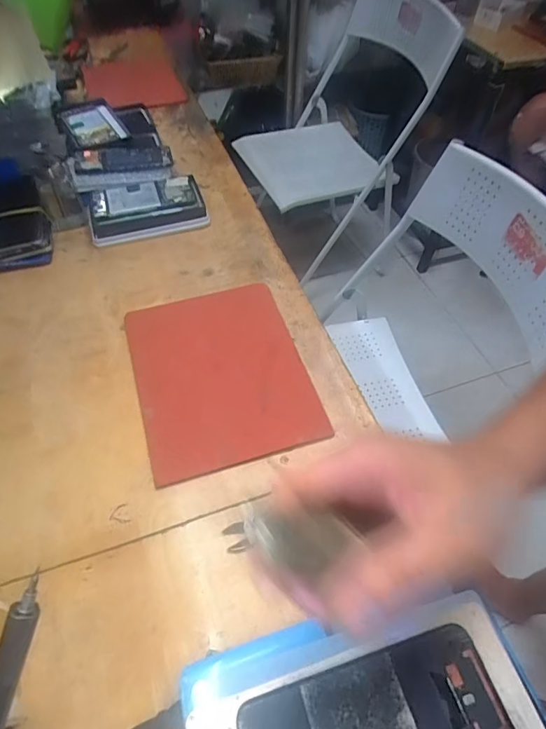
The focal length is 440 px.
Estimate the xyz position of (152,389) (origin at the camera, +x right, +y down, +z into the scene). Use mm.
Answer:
(-140, 29, 513)

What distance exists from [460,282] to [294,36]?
1.408m

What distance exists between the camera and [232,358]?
544 millimetres

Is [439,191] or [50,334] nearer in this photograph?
[50,334]

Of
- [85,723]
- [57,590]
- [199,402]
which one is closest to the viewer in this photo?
[85,723]

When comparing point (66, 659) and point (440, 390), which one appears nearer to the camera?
point (66, 659)

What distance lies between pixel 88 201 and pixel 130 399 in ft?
1.153

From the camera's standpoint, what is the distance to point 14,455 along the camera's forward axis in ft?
1.539

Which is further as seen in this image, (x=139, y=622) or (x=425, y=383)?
(x=425, y=383)

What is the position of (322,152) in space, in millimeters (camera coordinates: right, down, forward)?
(134, -576, 1197)

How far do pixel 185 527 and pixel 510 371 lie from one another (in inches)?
47.94

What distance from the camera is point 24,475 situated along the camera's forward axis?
0.457 meters

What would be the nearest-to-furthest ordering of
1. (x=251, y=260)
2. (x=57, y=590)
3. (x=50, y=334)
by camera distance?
(x=57, y=590)
(x=50, y=334)
(x=251, y=260)

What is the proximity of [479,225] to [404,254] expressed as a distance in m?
0.945

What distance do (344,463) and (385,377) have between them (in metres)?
0.732

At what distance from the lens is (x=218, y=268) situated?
650 mm

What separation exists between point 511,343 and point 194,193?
1112mm

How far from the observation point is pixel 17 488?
449 millimetres

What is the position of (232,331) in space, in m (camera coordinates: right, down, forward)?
(-0.051, -0.042, 0.561)

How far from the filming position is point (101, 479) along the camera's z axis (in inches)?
18.12

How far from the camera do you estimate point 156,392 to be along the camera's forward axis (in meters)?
0.512

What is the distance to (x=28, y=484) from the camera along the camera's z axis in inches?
17.84

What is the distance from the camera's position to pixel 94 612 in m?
0.392
